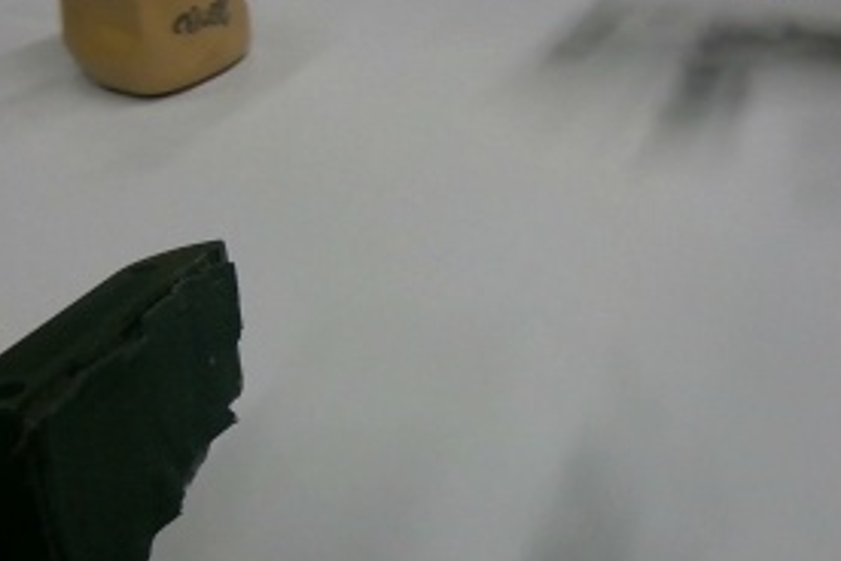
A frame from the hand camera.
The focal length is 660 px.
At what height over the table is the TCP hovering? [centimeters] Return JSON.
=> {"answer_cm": 9.0}
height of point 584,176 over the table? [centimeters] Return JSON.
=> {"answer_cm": 0.0}
